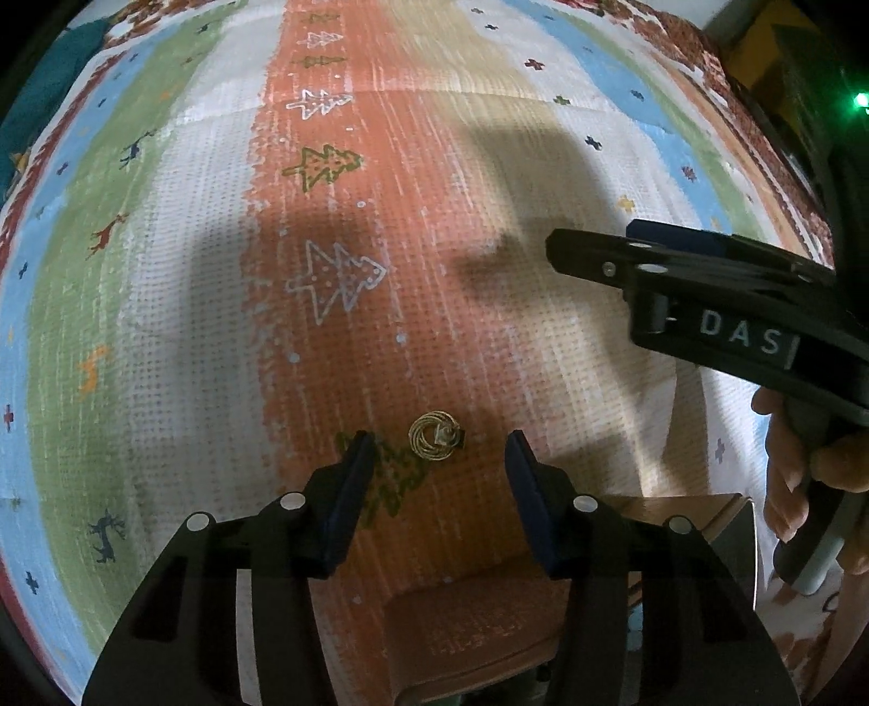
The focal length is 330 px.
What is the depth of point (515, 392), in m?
0.139
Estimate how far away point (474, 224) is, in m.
0.154
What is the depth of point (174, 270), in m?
0.117
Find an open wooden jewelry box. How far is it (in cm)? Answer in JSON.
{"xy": [489, 636], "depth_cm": 7.0}
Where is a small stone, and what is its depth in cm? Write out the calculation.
Location: (435, 443)
Opposite edges: (414, 453), (454, 420)
Apparent span = sqrt((454 - 414)^2 + (453 - 420)^2) = 52 px
Real span: about 2.1 cm
Distance from the camera = focal length * real span / apparent span = 330 * 2.1 / 52 = 13.3 cm
